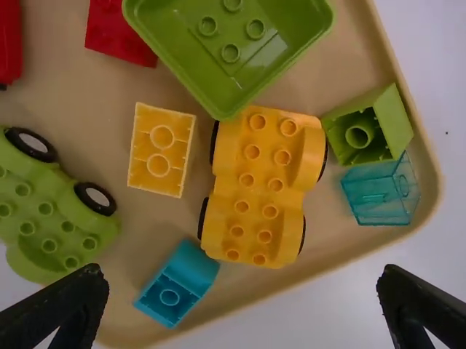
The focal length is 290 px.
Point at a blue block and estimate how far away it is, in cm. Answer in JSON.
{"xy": [175, 284], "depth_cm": 18.5}
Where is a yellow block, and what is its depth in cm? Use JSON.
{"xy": [159, 149], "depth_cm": 15.9}
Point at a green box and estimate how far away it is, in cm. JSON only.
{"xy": [225, 73], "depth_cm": 14.6}
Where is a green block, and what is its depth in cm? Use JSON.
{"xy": [368, 131], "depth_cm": 14.6}
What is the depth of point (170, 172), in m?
0.162
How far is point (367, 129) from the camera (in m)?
0.147
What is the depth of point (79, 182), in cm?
17.7
